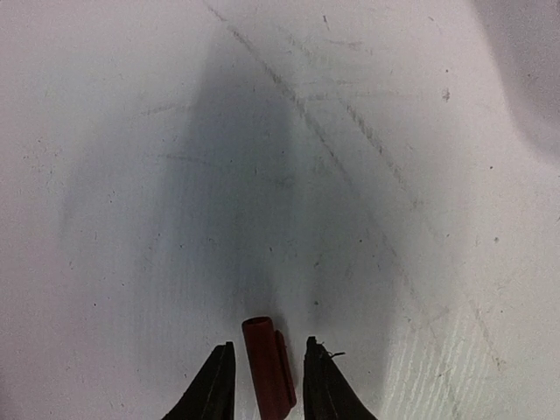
Where along the depth axis is the spot at column 91, row 125, counting from the camera? Roughly is fine. Answer in a sentence. It's roughly 5 inches from the lens.
Using depth, how far is the spot at column 241, row 151 from the spot at column 486, row 143? Roughly is fine. Tell me briefly. Looks like 4 inches.
the depth at the dark red marker cap at column 267, row 368? Roughly is fine. Tell me briefly. 4 inches.
What's the camera depth reading for the spot at column 241, row 151? Roughly is fine. Tell me briefly. Estimated at 4 inches.
